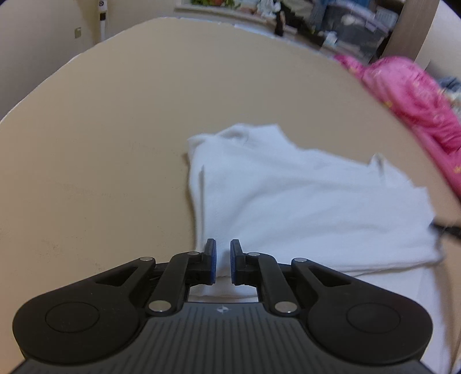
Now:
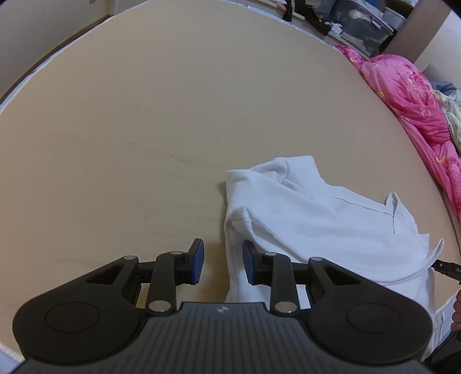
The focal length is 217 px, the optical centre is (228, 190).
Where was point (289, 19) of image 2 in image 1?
[281, 34]
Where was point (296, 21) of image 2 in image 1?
[289, 35]
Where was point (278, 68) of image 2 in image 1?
[265, 92]
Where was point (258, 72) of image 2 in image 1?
[236, 101]
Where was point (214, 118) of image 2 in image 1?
[157, 195]
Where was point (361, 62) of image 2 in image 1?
[362, 70]
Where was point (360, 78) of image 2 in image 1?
[363, 88]
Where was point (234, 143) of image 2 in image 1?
[184, 239]
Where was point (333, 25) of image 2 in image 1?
[327, 35]
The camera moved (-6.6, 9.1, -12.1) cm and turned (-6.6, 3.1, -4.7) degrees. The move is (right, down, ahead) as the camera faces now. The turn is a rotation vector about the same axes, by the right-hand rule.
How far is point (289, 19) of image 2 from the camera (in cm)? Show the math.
In image 1: (281, 34)
Lens distortion: too large to triangulate
Estimated depth ≈ 143.9 cm
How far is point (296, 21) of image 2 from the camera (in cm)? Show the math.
In image 1: (289, 35)
Lens distortion: too large to triangulate
Estimated depth ≈ 146.0 cm
